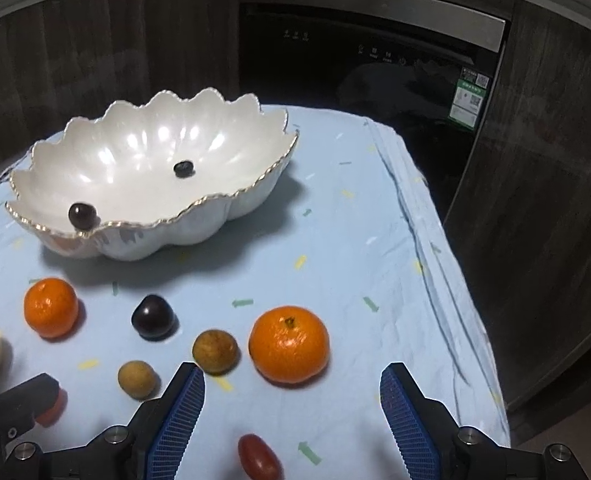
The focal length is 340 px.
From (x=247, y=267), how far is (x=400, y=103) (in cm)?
39.5

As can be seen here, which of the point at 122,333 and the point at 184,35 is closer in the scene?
the point at 122,333

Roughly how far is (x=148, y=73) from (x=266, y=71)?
0.267 m

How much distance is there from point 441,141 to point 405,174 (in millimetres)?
160

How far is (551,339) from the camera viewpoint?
1.364 ft

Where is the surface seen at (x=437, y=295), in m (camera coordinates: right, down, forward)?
(0.107, 0.040, 0.237)

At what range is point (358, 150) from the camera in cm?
40.8

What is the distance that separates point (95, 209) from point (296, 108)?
0.351 metres

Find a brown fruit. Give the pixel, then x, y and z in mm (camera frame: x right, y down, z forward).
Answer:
(216, 351), at (-44, 62, 177)

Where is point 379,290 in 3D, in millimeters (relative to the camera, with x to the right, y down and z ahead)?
(62, 36, 240)

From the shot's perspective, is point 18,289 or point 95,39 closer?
point 18,289

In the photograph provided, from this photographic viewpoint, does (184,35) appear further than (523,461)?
Yes

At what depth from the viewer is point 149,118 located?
1.255 ft

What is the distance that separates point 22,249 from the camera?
25.6cm

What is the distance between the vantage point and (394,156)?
39.4cm

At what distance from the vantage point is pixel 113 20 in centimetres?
51.3

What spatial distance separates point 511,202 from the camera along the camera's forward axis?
0.411 metres

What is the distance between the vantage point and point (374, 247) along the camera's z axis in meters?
0.276
